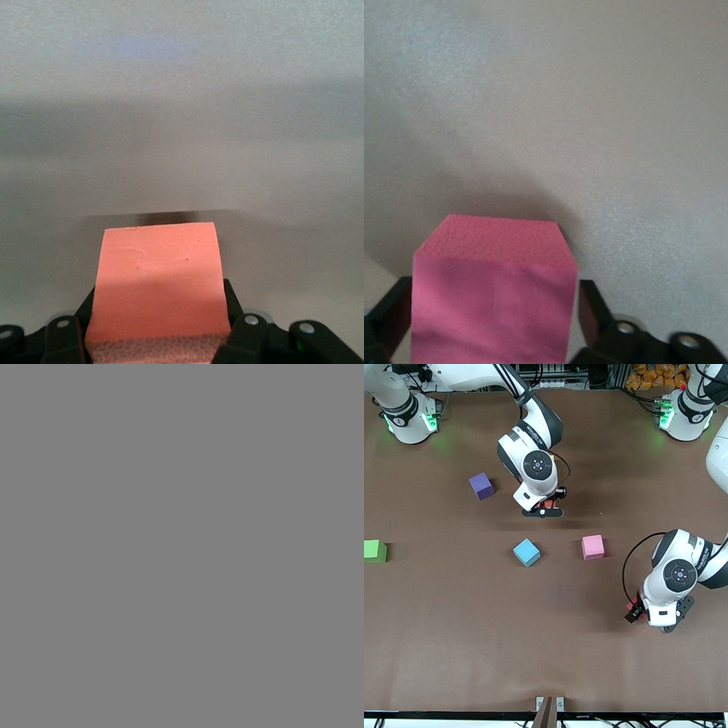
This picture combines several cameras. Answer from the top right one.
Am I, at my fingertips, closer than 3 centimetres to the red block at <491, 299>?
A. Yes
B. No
B
